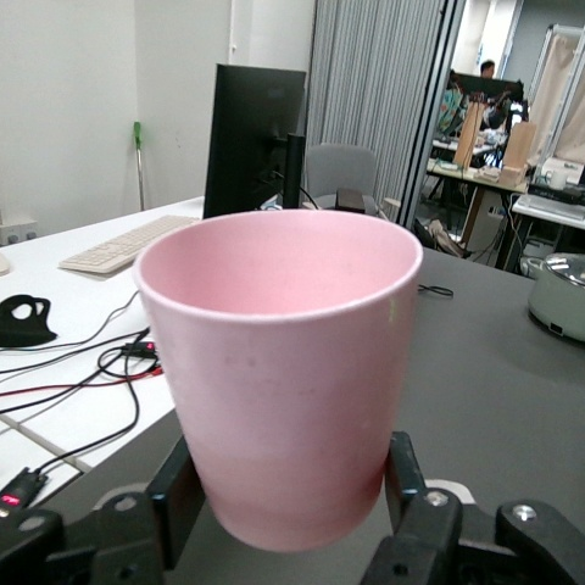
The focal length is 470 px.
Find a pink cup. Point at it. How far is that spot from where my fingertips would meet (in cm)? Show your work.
Where the fingertips would meet: at (296, 476), depth ≈ 16.4 cm
Pink cup: at (310, 335), depth ≈ 8.6 cm
Forward = object depth - fingertip depth = 8.6 - 16.4 = -7.8 cm
Right of the fingertips ≈ 0.8 cm
Down from the fingertips ≈ -5.5 cm
Straight-line distance = √(forward² + right² + down²) = √((-7.8)² + 0.8² + (-5.5)²) = 9.6 cm
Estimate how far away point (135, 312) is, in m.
0.919
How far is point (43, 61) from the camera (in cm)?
203.9
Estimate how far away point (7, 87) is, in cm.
194.3
